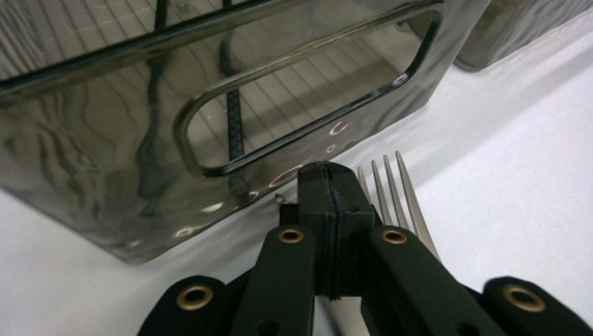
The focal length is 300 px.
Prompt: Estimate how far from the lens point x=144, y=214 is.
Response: 85 millimetres

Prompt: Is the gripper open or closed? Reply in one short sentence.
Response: The gripper is closed.

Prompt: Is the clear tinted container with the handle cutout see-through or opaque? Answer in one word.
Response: See-through

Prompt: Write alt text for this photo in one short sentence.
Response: A black robot gripper over a metal fork on a white surface, next to a smoky see-through plastic bin.

